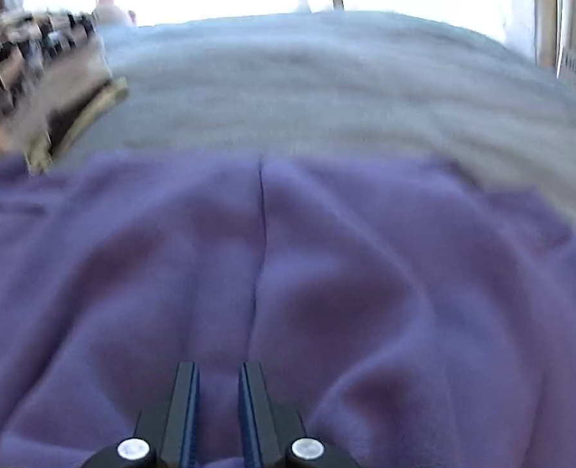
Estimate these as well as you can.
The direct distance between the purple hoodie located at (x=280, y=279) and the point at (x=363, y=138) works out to 23.7cm.
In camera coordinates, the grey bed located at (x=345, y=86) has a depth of 45.4cm.
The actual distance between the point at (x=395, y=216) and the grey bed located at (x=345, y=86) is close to 32.5cm.
